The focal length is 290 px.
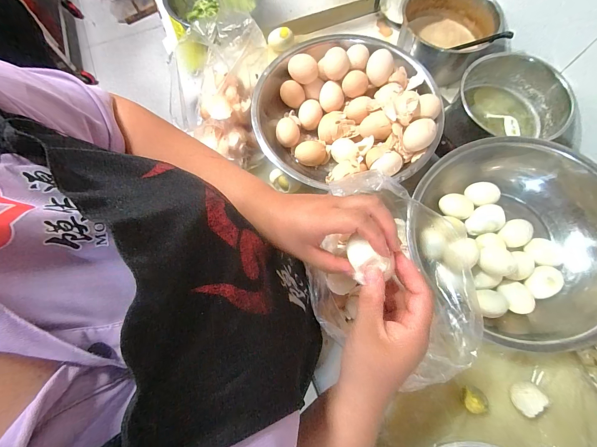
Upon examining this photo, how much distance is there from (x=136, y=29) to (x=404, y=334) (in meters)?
2.414

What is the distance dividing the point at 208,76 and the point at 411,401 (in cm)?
59.9

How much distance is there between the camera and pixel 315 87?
513mm

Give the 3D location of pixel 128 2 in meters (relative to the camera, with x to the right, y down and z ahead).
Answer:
(-1.057, -1.375, 1.783)

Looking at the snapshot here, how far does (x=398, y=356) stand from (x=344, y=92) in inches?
16.48

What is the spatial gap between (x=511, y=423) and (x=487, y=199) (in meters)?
0.322

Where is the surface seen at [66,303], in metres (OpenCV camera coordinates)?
(-0.117, 0.041, 0.145)

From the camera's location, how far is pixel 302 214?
0.264 meters

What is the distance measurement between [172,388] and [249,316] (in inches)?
2.55

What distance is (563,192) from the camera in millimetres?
452

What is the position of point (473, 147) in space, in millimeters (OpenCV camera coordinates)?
(273, -120, 449)

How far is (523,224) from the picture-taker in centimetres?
45.5

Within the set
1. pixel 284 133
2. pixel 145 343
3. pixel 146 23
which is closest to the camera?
pixel 145 343

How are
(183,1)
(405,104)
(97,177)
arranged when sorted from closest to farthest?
(97,177), (405,104), (183,1)

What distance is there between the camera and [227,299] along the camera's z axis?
0.625ft

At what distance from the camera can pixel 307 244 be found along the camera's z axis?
27.3cm

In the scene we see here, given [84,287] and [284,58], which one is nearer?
[84,287]

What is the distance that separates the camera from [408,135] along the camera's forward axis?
0.437 meters

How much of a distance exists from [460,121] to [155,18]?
2.105 metres

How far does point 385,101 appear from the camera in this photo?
451mm

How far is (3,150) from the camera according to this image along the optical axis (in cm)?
15.0

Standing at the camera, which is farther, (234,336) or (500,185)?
(500,185)
